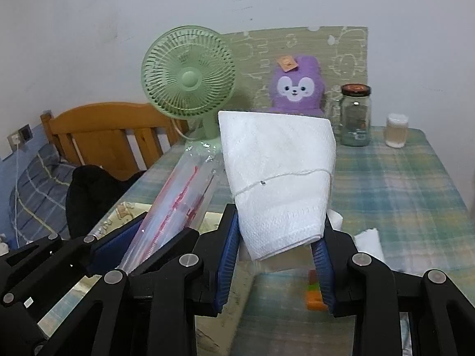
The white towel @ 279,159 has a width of 47 millimeters.
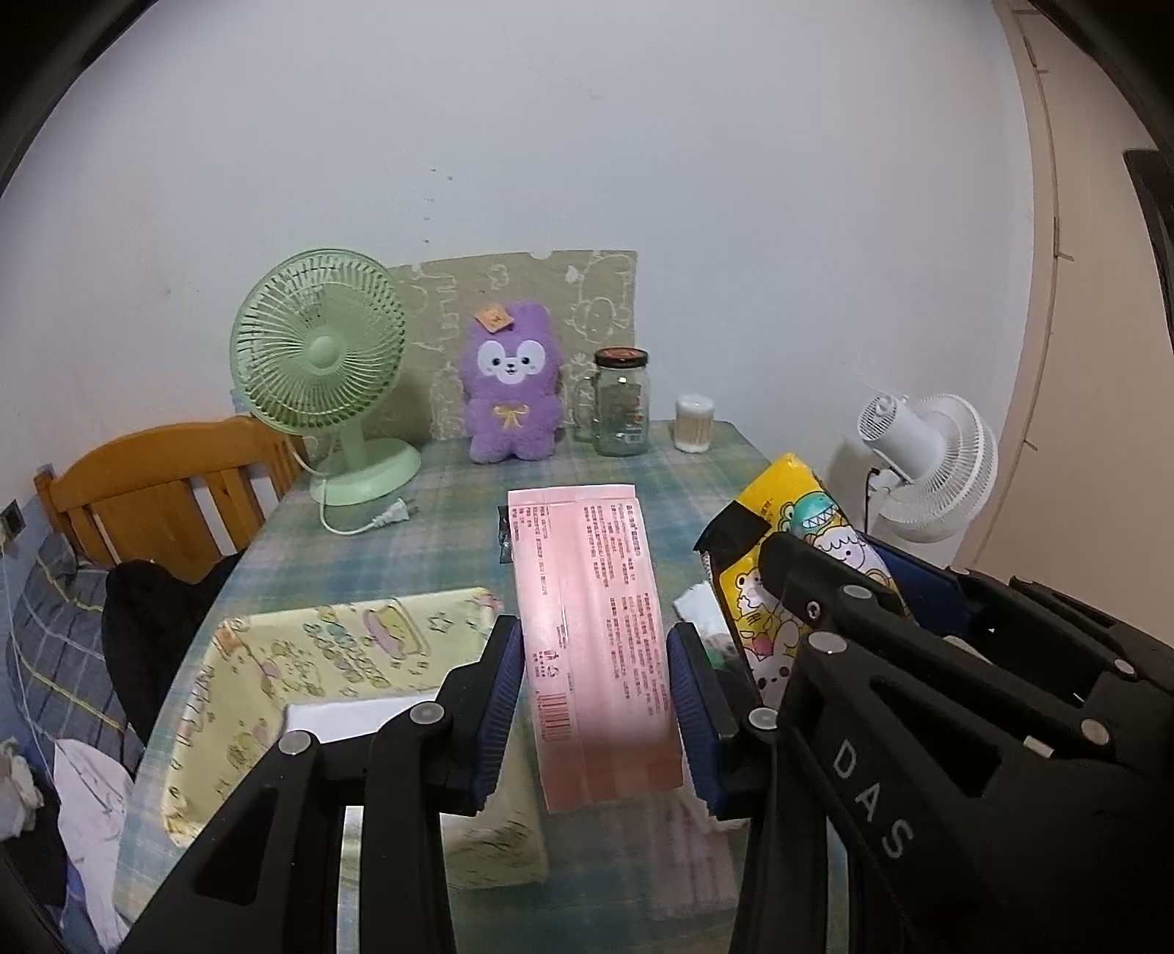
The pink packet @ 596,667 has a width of 38 millimeters.
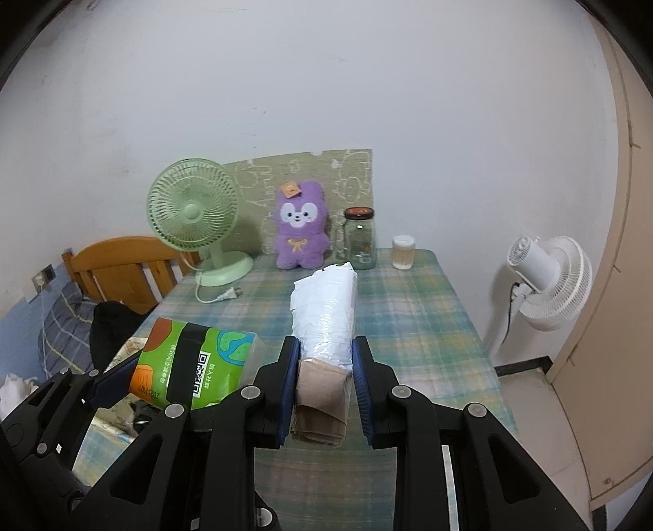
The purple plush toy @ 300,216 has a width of 120 millimeters.
